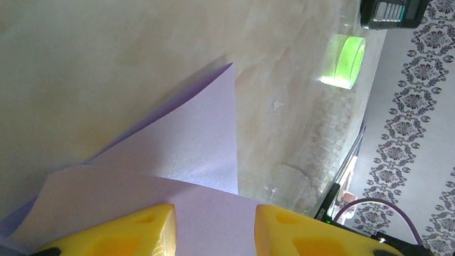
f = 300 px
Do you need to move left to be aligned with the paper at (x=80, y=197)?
Yes

